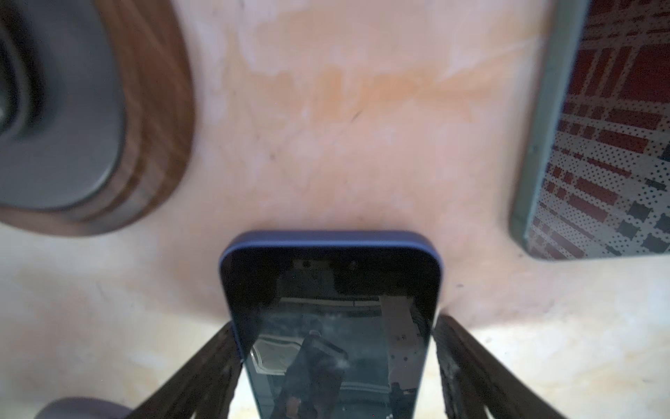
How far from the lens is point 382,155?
0.07 meters

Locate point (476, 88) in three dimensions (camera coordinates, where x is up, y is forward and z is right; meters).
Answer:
(0.029, 0.062, 0.036)

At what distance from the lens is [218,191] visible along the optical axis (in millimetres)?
75

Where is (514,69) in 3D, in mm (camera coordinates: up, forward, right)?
(33, 61, 45)

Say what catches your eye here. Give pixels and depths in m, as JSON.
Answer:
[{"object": "table", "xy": [362, 126], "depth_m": 0.067}, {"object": "wood-based stand", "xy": [152, 145], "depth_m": 0.062}, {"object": "dark phone", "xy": [333, 308], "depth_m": 0.081}]

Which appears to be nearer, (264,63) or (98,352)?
(264,63)

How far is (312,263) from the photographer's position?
7.5 centimetres

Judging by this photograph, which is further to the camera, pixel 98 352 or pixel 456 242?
pixel 98 352

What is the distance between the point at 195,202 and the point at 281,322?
49mm

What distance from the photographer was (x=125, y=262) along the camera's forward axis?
8.6 cm

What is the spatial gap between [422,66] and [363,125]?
20 millimetres

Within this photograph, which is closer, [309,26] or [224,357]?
[309,26]

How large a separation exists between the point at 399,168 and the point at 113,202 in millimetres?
84

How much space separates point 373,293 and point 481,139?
0.06 metres

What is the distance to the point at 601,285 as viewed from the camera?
0.09 m

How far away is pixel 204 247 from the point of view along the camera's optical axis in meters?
0.08

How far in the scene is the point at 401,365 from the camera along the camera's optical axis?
0.09m

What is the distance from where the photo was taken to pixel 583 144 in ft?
0.20
